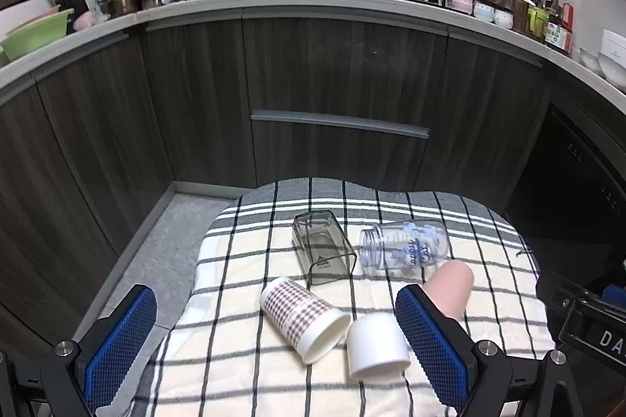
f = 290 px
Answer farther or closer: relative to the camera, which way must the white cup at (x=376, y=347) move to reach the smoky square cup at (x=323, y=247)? Farther.
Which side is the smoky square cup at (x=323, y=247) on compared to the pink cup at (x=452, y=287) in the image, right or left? Left.
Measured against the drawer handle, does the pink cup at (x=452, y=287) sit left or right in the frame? Right.
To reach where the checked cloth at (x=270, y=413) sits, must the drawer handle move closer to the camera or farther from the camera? Closer.
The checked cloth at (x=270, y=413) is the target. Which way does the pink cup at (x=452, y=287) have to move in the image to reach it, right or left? Left.
